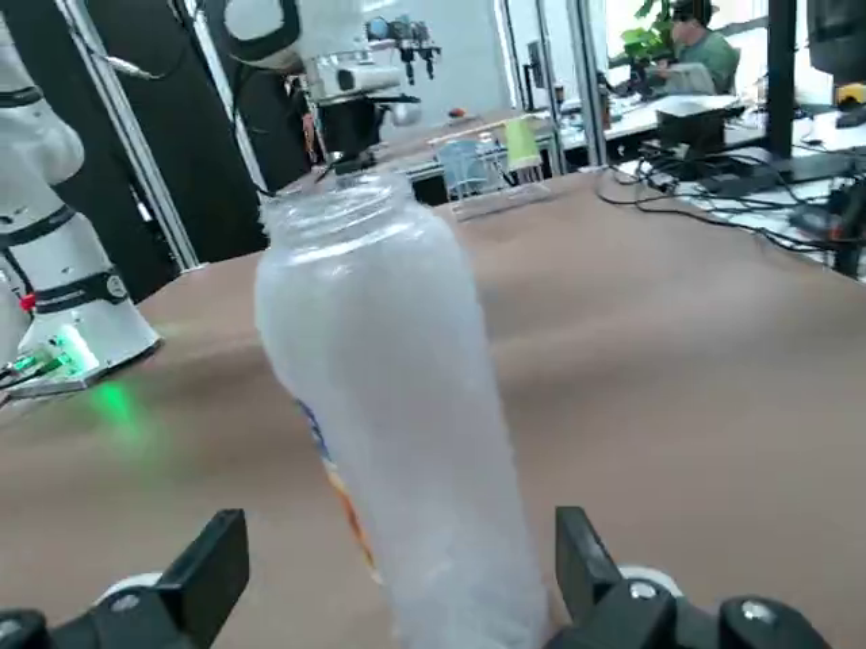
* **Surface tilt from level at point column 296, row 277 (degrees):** 66°
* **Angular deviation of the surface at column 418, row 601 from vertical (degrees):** 3°
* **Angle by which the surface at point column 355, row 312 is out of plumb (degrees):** 8°
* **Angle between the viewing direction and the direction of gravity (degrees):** 67°
